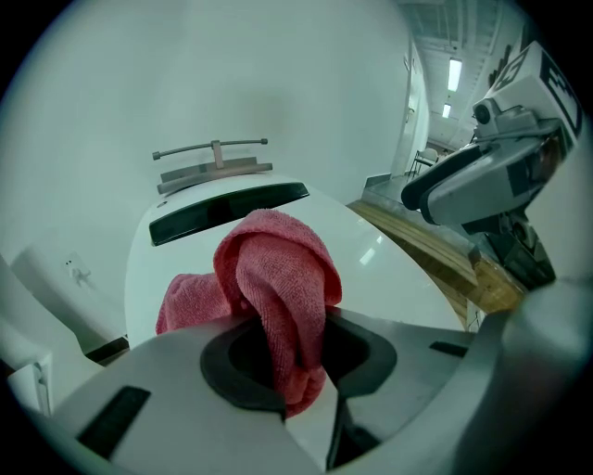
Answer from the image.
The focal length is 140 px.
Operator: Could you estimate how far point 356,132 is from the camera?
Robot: 710 millimetres
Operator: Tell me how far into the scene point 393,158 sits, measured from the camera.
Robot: 1395 millimetres
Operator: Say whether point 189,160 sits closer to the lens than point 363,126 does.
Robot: yes
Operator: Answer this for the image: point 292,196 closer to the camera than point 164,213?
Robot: no
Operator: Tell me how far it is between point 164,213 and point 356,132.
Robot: 1008 millimetres
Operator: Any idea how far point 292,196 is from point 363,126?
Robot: 913 millimetres
